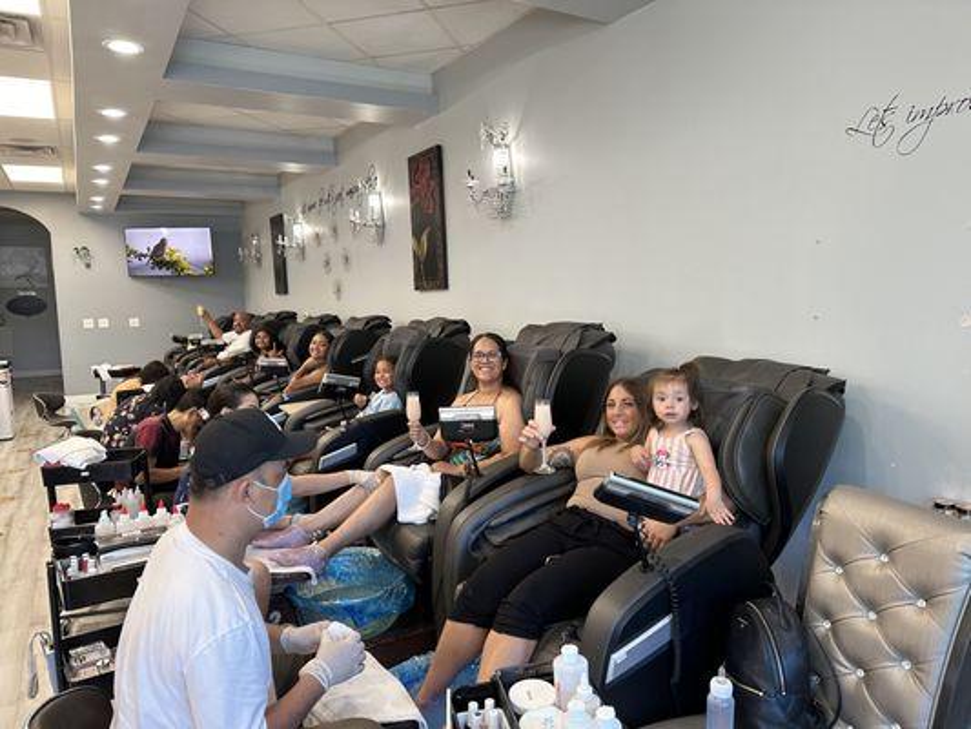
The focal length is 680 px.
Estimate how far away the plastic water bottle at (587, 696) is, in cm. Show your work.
Edges: (577, 687), (598, 707)
True span ≈ 5.2 cm
Apparent span = √((598 − 577)² + (707 − 687)²) = 29 px
Distance from the camera = focal length × true span ÷ apparent span = 680 × 5.2 ÷ 29 = 121.9 cm
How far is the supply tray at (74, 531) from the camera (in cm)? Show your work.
Edges: (49, 528), (96, 523)
True span ≈ 16.4 cm
Apparent span = √((96 − 49)² + (528 − 523)²) = 47 px
Distance from the camera = focal length × true span ÷ apparent span = 680 × 16.4 ÷ 47 = 237.3 cm
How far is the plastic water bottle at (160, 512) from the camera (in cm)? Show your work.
Edges: (161, 500), (161, 527)
True span ≈ 9.7 cm
Apparent span = 527 − 500 = 27 px
Distance from the camera = focal length × true span ÷ apparent span = 680 × 9.7 ÷ 27 = 244.3 cm
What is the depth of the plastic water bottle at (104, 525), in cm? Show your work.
Edges: (105, 509), (105, 537)
True span ≈ 9.4 cm
Apparent span = 537 − 509 = 28 px
Distance from the camera = focal length × true span ÷ apparent span = 680 × 9.4 ÷ 28 = 228.3 cm
